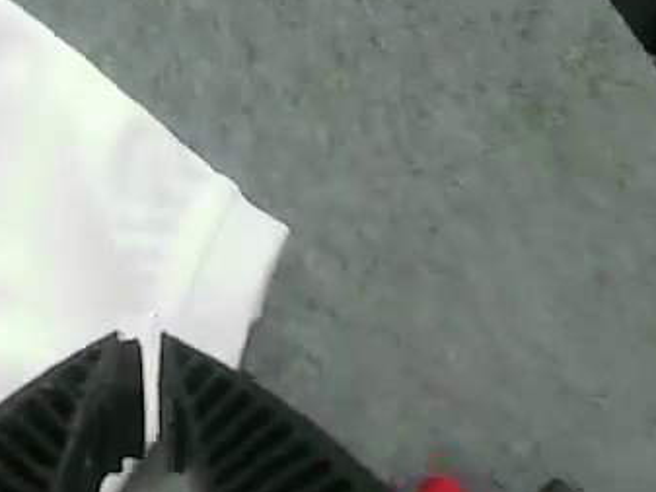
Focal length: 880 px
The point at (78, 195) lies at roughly 9.8 inches from the camera.
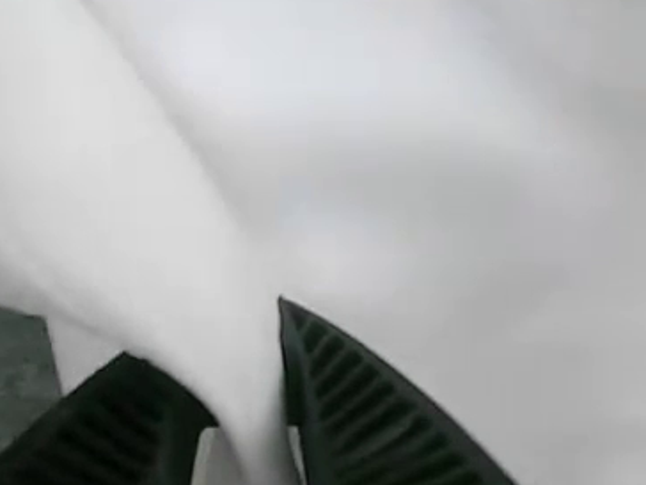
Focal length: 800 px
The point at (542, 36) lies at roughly 5.3 inches from the camera.
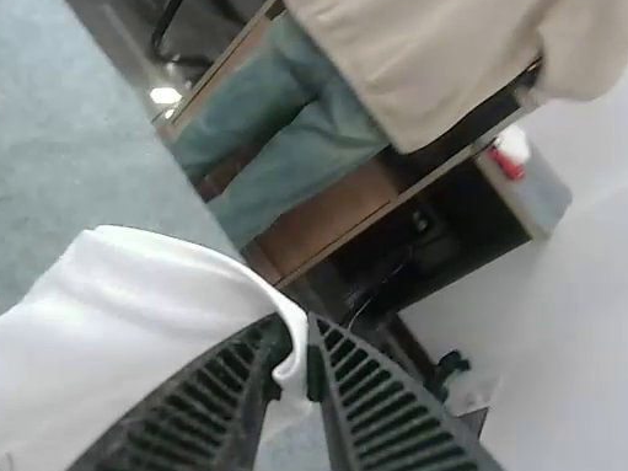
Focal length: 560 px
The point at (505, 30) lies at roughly 33.3 inches from the camera.
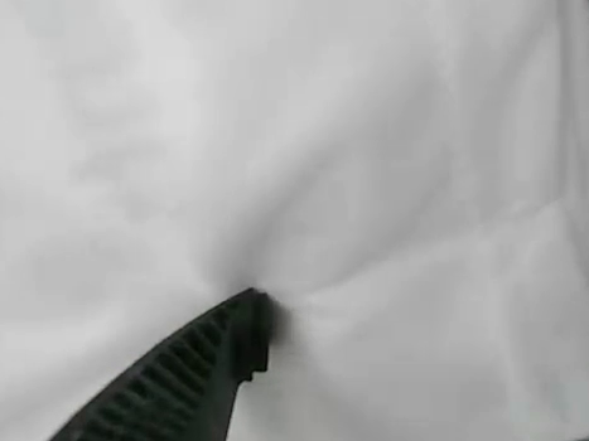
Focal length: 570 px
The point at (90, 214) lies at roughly 4.7 inches from the camera.
